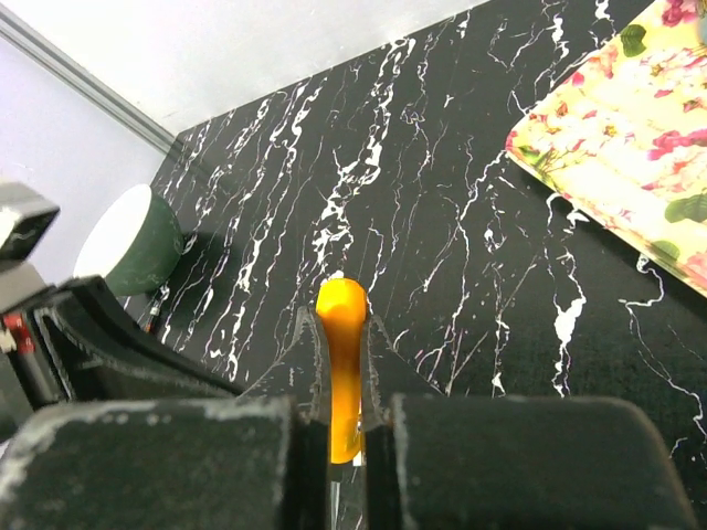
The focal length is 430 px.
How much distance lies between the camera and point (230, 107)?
2.350ft

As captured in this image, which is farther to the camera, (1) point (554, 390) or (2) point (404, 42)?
(2) point (404, 42)

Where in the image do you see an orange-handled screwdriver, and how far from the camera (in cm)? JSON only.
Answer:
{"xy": [340, 304], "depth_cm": 12.9}

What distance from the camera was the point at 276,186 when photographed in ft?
1.670

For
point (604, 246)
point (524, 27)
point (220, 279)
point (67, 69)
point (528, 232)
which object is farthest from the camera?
point (67, 69)

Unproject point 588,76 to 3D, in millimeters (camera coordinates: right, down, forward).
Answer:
(164, -138, 305)

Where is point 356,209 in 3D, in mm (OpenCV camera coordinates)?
(-1, -56, 404)

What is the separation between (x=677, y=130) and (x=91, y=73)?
833 millimetres

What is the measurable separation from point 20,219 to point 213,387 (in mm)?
134

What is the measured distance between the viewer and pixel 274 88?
2.125 ft

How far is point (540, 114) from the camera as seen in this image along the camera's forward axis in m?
0.310

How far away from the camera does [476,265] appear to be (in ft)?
0.981

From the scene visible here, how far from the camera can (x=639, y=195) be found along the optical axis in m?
0.251

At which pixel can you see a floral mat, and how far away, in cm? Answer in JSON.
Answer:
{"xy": [630, 122], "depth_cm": 27.7}

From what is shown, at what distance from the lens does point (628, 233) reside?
239mm

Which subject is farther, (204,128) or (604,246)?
(204,128)

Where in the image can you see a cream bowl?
(127, 237)

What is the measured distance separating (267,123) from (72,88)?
0.380 meters

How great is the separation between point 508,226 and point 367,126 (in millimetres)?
222

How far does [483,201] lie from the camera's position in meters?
0.321
